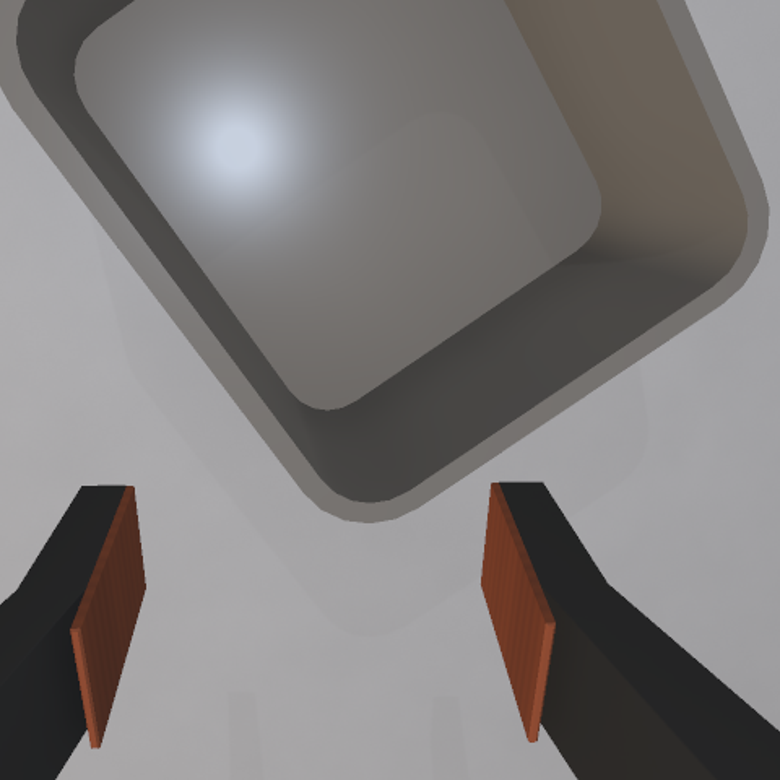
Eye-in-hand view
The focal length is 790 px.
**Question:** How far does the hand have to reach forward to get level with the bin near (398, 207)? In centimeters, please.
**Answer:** about 13.0 centimeters

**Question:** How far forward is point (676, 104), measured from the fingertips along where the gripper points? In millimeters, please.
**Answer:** about 79 millimeters

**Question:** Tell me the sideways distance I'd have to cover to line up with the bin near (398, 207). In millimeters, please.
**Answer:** 27 millimeters to the right

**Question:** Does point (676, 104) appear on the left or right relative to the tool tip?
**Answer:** right

